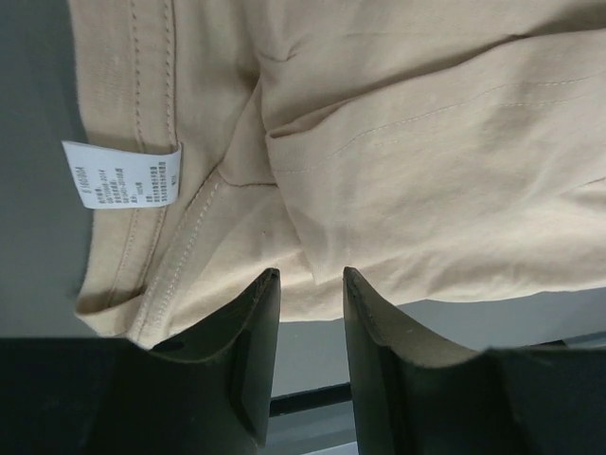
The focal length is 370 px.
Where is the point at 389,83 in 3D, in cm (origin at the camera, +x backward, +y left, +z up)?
(-12.6, -2.8, 4.9)

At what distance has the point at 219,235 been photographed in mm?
145

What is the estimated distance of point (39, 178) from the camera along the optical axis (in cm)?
12.1

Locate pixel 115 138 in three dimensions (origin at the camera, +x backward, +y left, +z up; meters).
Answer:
(-0.107, 0.056, 0.026)

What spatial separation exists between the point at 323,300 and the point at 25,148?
13.8 cm

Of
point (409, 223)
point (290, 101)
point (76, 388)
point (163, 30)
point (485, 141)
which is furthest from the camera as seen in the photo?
point (409, 223)

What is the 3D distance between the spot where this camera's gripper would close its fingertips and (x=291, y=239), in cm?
1.9

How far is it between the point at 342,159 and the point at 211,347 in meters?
0.09

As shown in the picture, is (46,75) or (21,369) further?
(46,75)

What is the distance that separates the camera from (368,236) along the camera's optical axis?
16.5 cm

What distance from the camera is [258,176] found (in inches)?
5.40

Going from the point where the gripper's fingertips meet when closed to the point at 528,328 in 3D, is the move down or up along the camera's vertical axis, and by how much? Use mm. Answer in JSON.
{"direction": "down", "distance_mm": 76}

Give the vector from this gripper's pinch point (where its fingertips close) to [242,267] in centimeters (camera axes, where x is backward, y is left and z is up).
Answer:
(-1.4, 3.0, 0.2)

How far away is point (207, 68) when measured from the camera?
0.11m

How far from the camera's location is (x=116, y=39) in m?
0.10

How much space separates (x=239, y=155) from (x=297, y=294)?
84 millimetres

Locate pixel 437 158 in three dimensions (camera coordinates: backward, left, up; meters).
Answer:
(-0.147, -0.052, 0.028)

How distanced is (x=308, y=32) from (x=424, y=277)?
15.0 cm

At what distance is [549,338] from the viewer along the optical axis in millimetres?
387

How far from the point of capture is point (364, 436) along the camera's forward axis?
3.28 inches

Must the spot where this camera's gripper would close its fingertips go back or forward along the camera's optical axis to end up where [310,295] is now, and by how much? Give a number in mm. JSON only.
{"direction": "forward", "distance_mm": 40}

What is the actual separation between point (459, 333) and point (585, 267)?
0.344 ft

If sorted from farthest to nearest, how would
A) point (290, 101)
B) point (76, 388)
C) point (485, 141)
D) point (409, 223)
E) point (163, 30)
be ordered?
point (409, 223), point (485, 141), point (290, 101), point (163, 30), point (76, 388)

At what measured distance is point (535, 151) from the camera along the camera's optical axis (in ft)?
0.49

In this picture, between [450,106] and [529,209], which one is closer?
[450,106]

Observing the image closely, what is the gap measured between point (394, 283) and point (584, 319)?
29.2 cm

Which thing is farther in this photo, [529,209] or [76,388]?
[529,209]
